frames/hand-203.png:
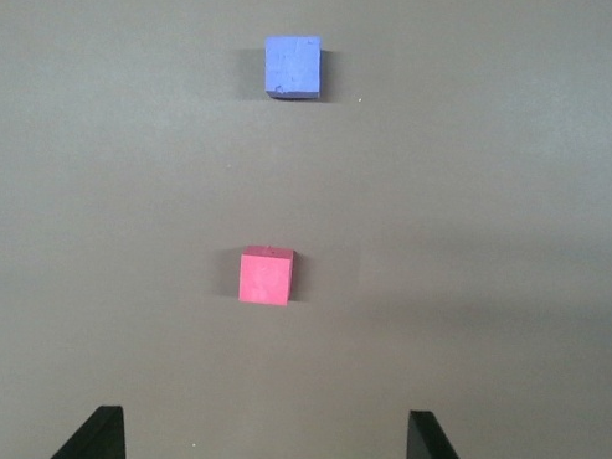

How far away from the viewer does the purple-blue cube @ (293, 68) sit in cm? Around 55 centimetres.
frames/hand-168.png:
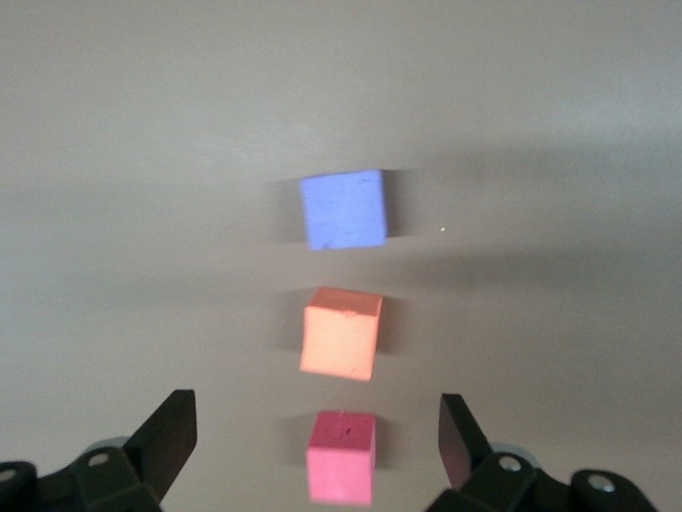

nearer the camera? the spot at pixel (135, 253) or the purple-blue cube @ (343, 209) The purple-blue cube @ (343, 209) is closest.
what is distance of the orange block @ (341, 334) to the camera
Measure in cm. 35 centimetres.
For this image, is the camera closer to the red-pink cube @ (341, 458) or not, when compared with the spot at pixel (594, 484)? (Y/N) N
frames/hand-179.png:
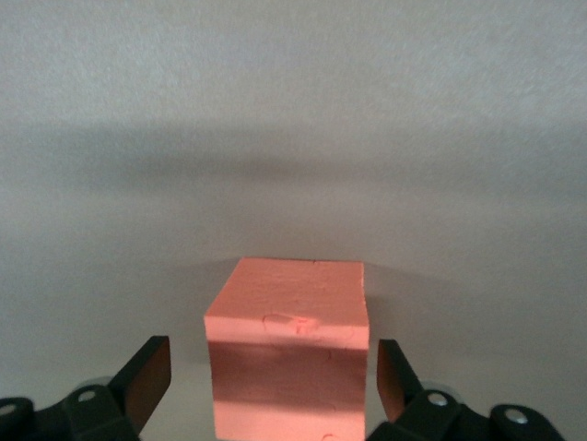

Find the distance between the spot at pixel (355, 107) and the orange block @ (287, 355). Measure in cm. Roughly 11 centimetres.
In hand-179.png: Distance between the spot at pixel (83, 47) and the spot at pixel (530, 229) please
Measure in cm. Around 22 centimetres, point to point.
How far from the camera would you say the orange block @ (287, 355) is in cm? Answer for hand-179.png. Maybe 13 centimetres.
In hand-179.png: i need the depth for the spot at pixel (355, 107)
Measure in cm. It's roughly 16 centimetres from the lens.
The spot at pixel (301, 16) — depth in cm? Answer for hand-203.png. Approximately 59 centimetres.
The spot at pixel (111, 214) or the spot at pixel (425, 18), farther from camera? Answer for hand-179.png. The more distant is the spot at pixel (111, 214).
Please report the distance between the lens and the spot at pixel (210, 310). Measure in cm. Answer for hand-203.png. Approximately 65 centimetres.
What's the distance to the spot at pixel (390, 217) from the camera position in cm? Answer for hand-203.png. The depth is 63 centimetres.
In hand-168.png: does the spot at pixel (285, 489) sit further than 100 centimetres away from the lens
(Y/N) N
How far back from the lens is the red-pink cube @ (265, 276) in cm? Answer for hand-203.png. 58 centimetres.
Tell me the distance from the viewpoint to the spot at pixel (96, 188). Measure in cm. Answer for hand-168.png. The depth is 41 centimetres.
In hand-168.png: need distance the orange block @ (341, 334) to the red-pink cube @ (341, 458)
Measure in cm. Roughly 12 centimetres in a straight line.
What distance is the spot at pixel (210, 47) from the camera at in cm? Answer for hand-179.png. Depth: 16 centimetres.
